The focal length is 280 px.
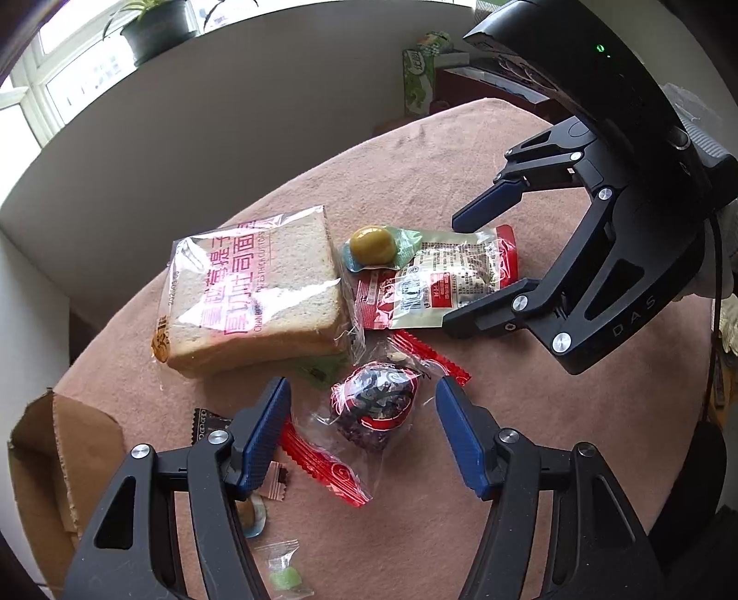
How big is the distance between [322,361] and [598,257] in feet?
0.47

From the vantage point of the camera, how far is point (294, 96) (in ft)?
1.73

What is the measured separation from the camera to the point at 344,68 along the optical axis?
539 millimetres

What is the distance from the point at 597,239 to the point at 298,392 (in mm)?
158

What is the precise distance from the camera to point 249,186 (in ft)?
2.05

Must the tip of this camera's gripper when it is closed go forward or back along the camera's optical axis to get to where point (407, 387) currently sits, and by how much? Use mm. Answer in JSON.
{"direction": "back", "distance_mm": 21}

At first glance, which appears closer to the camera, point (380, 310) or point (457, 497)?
point (457, 497)

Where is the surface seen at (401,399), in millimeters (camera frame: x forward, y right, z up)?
(107, 15, -36)

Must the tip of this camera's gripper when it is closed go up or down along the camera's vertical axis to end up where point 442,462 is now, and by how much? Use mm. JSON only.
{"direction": "down", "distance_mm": 40}

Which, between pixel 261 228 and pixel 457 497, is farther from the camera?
pixel 261 228

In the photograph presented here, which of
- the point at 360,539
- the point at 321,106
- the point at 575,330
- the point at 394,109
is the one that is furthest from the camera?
the point at 394,109

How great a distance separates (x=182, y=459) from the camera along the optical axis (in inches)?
2.43

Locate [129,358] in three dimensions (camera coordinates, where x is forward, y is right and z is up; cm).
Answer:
(16.1, -18.0, -4.0)

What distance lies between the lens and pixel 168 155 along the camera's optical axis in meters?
0.42

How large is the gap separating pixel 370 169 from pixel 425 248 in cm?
10.3

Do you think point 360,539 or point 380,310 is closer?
point 360,539

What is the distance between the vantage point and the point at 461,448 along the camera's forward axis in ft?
0.26

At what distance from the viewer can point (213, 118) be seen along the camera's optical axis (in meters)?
0.44

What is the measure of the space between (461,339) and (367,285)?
0.07m

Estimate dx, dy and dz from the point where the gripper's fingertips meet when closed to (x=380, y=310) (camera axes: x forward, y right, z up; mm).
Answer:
(28, 10, 33)

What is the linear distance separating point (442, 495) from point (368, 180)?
0.23 metres

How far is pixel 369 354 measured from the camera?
0.14m

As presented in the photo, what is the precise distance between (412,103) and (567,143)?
2.718ft

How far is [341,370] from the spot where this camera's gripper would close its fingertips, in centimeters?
2.1

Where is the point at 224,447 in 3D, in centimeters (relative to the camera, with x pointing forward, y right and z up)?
(6.8, -4.0, -4.0)

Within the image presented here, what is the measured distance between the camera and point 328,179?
0.23 metres

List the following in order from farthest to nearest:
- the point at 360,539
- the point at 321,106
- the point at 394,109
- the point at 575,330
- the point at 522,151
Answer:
the point at 394,109, the point at 321,106, the point at 522,151, the point at 360,539, the point at 575,330
